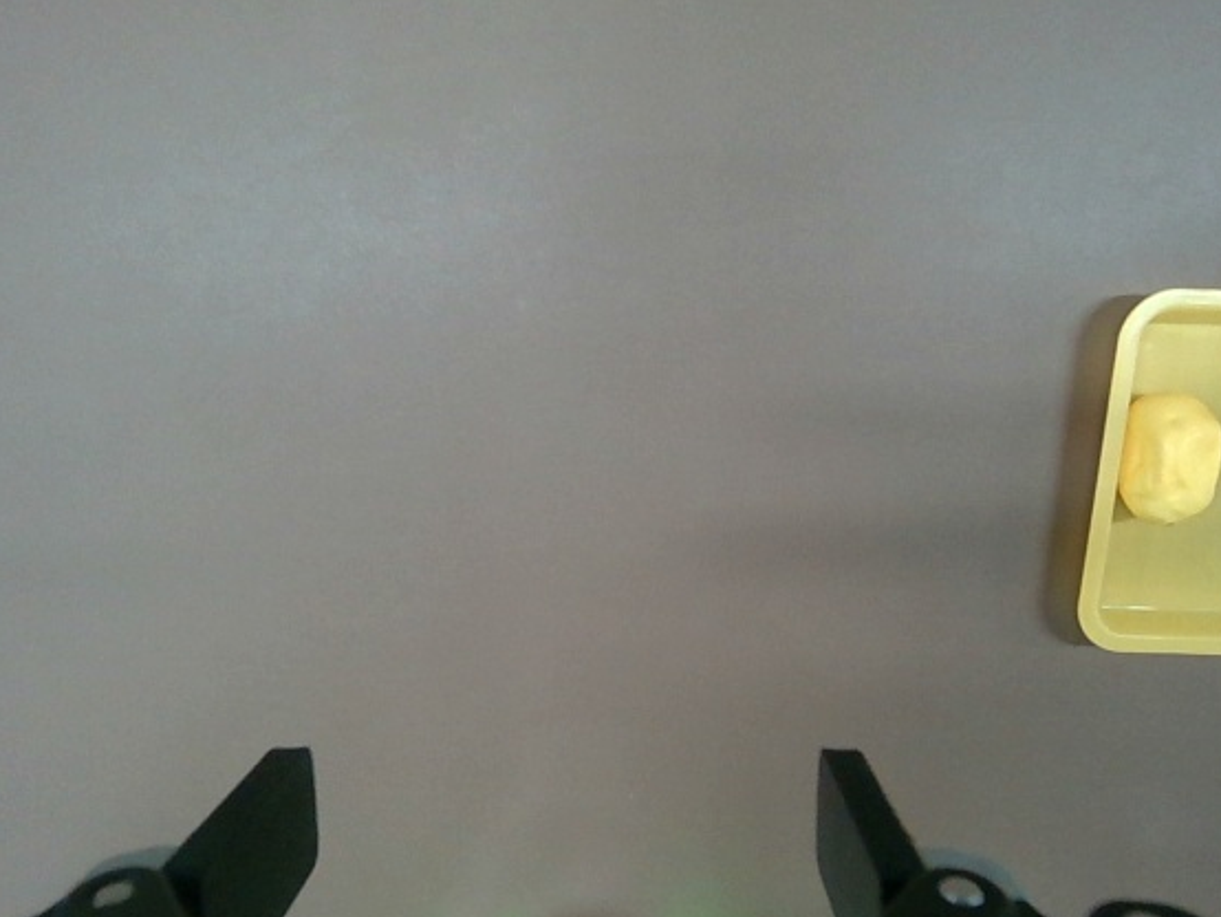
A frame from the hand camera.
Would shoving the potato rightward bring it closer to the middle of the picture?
no
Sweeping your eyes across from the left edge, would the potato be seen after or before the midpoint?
after
